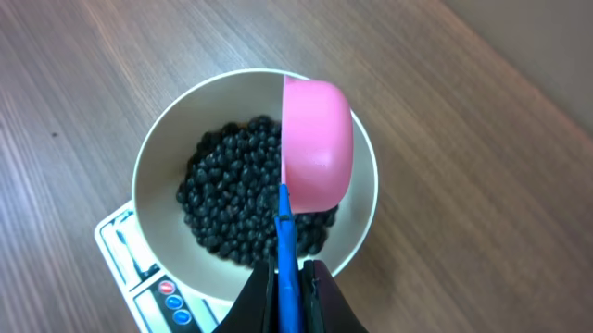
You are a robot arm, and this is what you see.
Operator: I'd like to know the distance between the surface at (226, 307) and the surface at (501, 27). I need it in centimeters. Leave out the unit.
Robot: 41.0
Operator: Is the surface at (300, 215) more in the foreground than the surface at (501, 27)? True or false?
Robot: true
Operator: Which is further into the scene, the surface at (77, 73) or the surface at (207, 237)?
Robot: surface at (77, 73)
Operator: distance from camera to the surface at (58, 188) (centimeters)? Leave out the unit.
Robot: 31.1
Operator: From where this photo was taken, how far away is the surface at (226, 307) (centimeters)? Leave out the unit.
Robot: 25.1
